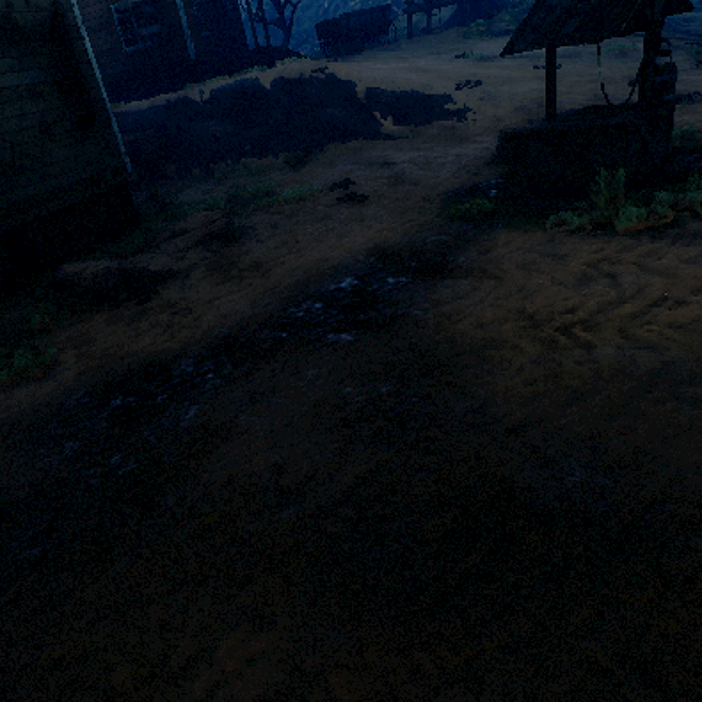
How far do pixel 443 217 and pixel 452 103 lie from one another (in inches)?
335

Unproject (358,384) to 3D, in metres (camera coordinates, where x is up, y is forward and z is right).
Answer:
(-0.26, 4.38, 0.03)

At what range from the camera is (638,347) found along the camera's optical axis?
13.6 ft

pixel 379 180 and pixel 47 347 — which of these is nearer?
pixel 47 347

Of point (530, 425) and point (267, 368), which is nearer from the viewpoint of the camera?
point (530, 425)

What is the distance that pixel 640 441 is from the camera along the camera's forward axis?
320cm

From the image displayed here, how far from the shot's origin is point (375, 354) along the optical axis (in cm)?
481

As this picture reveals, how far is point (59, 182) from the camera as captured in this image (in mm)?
10223

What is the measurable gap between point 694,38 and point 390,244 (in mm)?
22547

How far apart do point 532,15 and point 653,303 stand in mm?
5087

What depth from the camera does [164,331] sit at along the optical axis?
20.1 ft

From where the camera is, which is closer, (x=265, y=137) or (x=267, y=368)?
(x=267, y=368)

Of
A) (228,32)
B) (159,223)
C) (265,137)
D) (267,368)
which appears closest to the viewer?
(267,368)

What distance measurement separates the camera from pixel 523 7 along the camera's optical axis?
30502 mm

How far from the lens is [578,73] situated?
16.5m

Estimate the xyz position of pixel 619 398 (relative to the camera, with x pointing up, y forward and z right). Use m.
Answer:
(-0.30, 3.59, 1.60)

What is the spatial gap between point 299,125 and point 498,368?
45.8 ft

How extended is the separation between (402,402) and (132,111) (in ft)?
60.2

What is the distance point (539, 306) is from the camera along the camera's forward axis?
16.6 feet

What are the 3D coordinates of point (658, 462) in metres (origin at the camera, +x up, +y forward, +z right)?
(-0.58, 3.05, 1.56)

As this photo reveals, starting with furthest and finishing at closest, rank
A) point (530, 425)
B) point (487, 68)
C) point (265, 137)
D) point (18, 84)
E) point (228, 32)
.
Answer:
point (228, 32) → point (487, 68) → point (265, 137) → point (18, 84) → point (530, 425)

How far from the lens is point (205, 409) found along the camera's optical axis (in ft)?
14.5

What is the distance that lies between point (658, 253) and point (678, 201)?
1503 mm
